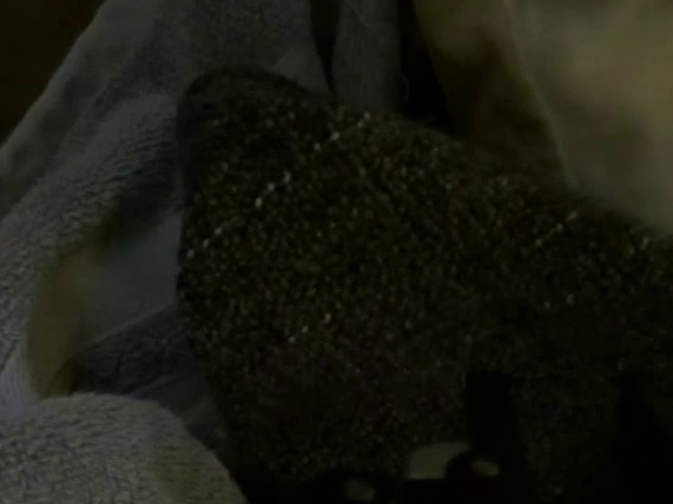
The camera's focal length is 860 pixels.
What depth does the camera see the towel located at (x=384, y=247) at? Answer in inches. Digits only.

8

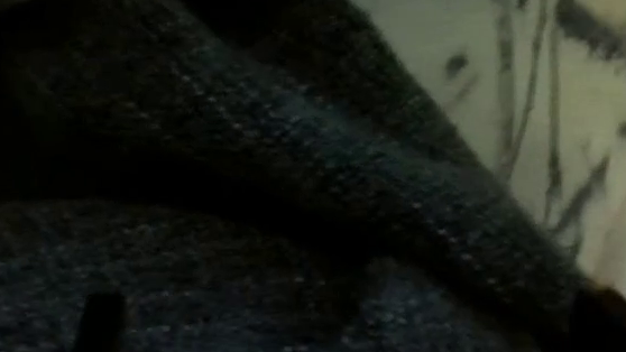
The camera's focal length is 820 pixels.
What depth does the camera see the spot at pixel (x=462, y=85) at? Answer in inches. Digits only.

13

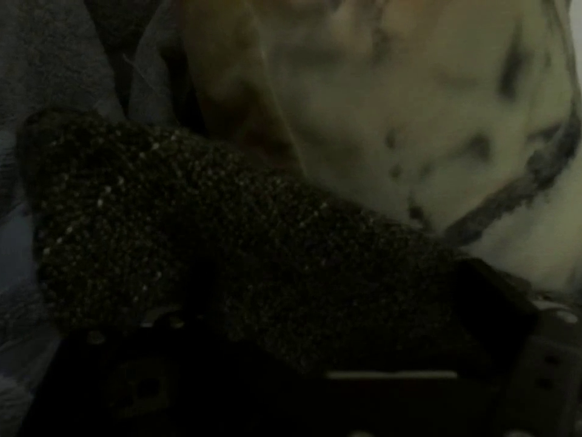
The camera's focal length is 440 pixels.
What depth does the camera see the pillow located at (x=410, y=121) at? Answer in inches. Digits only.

6

